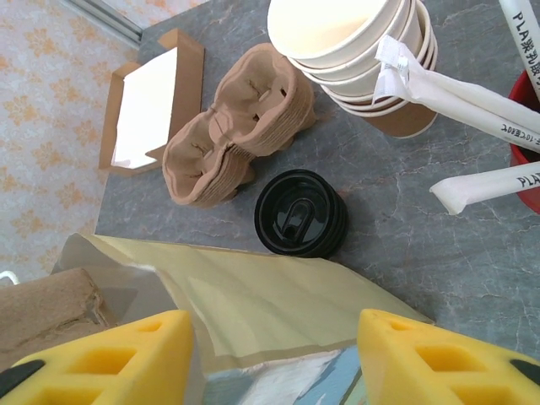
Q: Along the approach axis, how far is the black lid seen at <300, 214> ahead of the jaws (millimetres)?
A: The fingertips would come level with the black lid seen at <300, 214> after a forward move of 234 mm.
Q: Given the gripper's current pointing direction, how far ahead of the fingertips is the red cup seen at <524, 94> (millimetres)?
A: Along the tool axis, the red cup seen at <524, 94> sits beyond the tool tip by 133 mm.
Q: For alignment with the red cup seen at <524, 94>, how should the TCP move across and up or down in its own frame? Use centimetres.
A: In the gripper's frame, pointing the fingers straight at the red cup seen at <524, 94> calls for a shift of 14.8 cm right and 4.4 cm up.
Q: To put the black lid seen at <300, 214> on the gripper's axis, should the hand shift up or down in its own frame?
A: For pointing at the black lid seen at <300, 214>, the required vertical shift in the gripper's frame is down.
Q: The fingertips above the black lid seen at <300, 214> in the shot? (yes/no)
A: No.
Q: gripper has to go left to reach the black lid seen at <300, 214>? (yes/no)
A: No.
